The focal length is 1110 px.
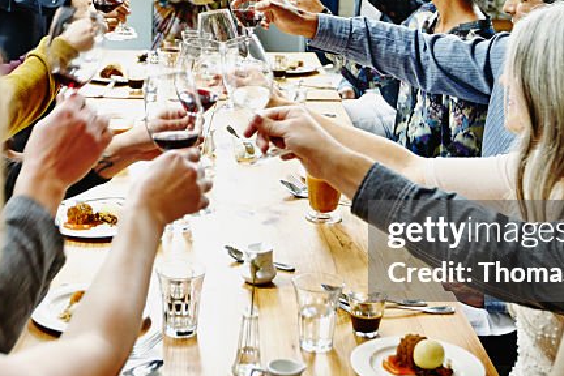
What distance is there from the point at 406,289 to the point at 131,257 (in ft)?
2.93

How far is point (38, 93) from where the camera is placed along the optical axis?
6.79ft

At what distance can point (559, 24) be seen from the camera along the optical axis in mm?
1997

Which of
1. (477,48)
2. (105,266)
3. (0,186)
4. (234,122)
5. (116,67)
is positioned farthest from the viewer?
(116,67)

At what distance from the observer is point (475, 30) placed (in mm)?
3294

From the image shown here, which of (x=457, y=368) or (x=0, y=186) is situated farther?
(x=457, y=368)

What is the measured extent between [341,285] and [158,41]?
2212 millimetres

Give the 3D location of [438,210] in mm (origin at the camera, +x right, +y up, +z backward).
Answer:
(260, -37, -1884)

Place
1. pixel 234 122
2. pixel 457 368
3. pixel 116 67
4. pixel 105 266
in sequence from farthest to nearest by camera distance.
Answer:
pixel 116 67
pixel 234 122
pixel 457 368
pixel 105 266

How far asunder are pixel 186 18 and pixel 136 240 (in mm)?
3110

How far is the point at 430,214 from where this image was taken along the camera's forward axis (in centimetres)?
189

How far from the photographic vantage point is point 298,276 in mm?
2147

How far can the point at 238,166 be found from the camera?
9.55 feet

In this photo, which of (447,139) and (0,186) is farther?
(447,139)

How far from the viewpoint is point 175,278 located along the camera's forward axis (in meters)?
1.84

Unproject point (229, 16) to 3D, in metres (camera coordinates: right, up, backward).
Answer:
(-0.13, 0.42, -2.71)

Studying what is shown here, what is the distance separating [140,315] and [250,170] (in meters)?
1.55

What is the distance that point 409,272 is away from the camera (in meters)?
2.22

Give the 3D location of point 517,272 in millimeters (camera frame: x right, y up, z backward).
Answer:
(376, -133, -1816)

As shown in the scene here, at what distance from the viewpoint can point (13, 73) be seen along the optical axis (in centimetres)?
205

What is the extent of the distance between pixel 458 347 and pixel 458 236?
183 mm

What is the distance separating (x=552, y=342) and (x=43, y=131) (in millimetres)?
1019
